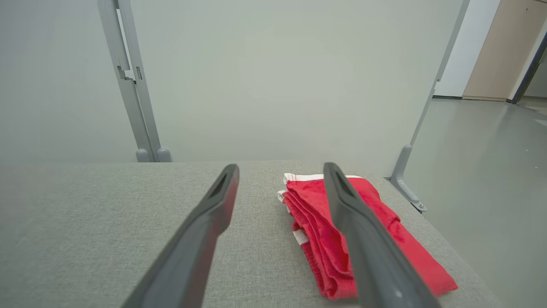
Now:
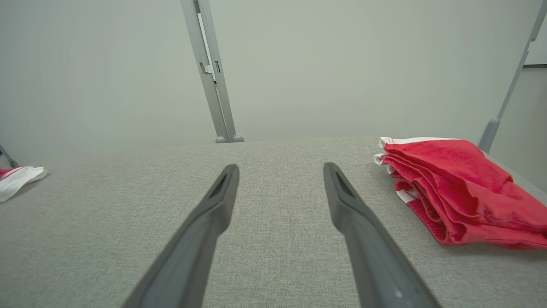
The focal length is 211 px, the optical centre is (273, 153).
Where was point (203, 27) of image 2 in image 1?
[123, 28]
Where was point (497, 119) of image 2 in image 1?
[410, 146]
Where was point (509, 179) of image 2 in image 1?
[396, 219]
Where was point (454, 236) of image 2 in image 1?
[329, 290]
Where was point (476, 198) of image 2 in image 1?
[347, 255]
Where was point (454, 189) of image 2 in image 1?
[334, 239]
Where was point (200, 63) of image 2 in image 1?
[118, 67]
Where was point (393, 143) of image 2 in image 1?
[296, 180]
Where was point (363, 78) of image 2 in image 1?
[294, 100]
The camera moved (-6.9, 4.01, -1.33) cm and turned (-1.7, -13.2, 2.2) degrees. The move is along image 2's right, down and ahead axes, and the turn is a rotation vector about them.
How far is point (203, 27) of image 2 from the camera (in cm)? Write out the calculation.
Same point in image 1: (123, 28)
Lens distortion: too large to triangulate
Depth by eye ≈ 61.9 cm
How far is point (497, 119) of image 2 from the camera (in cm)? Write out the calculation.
Same point in image 1: (410, 146)
Lens distortion: too large to triangulate
Depth by eye ≈ 72.2 cm
